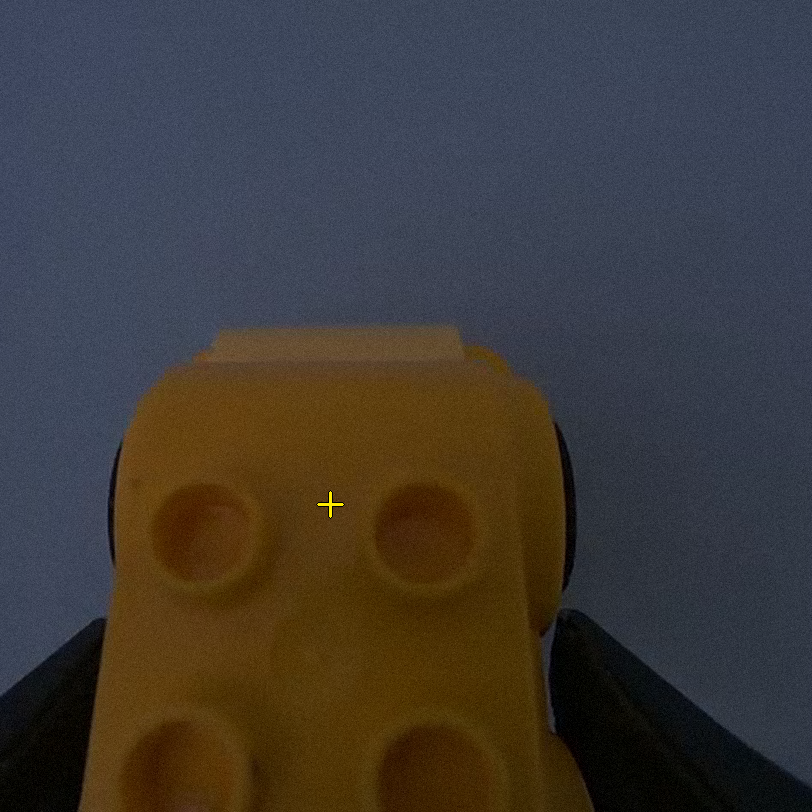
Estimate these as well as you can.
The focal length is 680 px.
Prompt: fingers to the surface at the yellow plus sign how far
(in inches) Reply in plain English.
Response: Distance is 1.6 inches.

